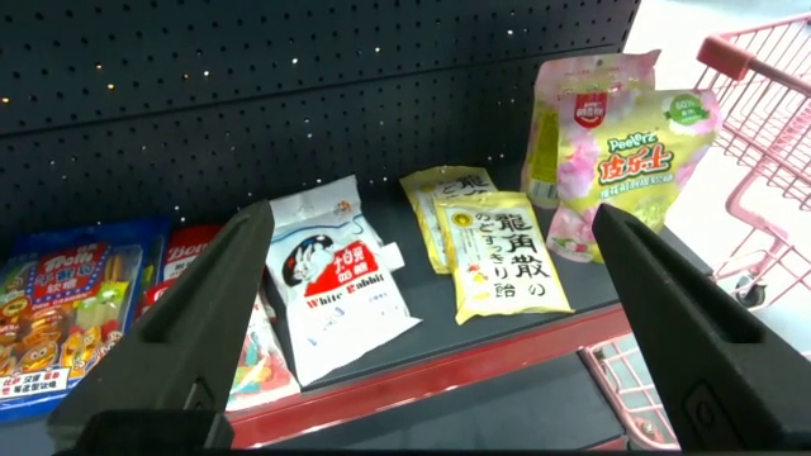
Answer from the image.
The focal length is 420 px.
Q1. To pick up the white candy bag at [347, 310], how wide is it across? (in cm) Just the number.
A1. 12.2

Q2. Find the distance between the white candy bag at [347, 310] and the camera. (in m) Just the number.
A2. 0.450

